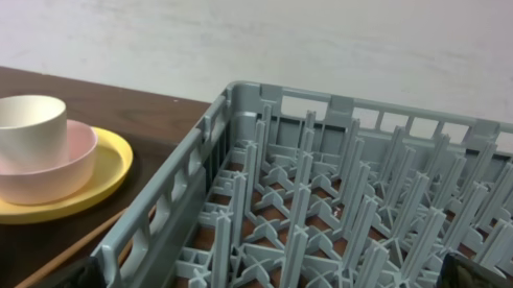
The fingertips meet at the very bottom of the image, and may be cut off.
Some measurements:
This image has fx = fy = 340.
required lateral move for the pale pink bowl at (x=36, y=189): left
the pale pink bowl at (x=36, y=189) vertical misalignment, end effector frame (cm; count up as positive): -8.8
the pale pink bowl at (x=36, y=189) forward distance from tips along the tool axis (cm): 20.9
